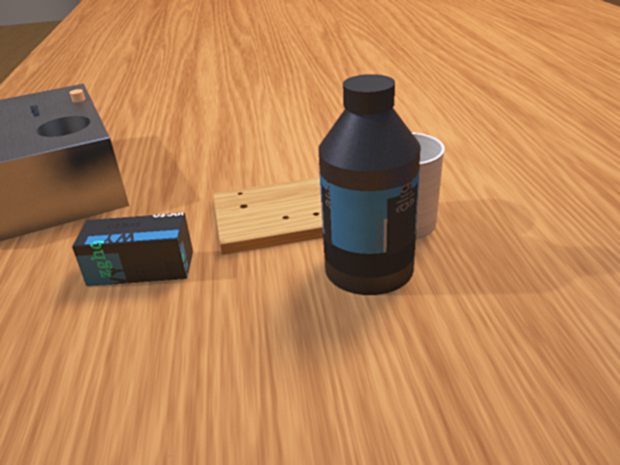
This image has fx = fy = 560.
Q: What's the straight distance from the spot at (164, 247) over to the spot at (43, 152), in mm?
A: 140
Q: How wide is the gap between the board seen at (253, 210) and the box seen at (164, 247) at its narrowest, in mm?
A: 21
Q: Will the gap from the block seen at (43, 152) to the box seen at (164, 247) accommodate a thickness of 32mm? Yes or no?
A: Yes
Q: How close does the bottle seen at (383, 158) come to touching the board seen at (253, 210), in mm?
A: 13
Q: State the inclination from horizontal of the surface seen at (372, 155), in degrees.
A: 55
